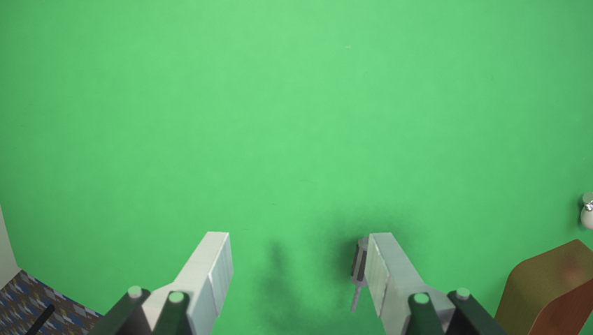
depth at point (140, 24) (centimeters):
18.8
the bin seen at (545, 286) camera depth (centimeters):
21.1
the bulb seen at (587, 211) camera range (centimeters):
21.3
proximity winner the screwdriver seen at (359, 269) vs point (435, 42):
point (435, 42)
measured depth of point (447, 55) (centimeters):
19.1
